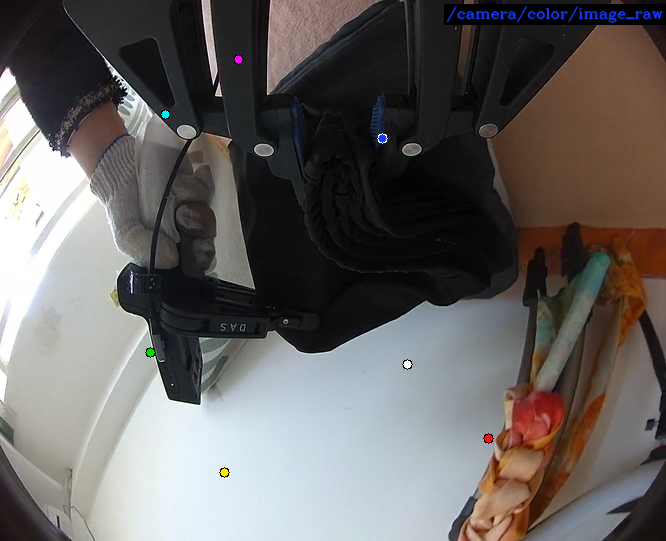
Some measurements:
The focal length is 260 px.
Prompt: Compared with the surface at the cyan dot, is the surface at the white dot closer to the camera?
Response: no

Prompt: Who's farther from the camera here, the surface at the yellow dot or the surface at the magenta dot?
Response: the surface at the yellow dot

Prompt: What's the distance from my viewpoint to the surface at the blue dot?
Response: 7.8 cm

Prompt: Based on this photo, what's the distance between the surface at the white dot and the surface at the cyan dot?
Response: 33.7 cm

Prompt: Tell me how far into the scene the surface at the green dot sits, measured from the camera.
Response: 76.9 cm

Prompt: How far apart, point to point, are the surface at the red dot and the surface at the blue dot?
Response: 27.5 cm

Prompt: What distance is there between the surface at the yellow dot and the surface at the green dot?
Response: 70.9 cm

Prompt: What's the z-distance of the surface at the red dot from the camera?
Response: 18.0 cm

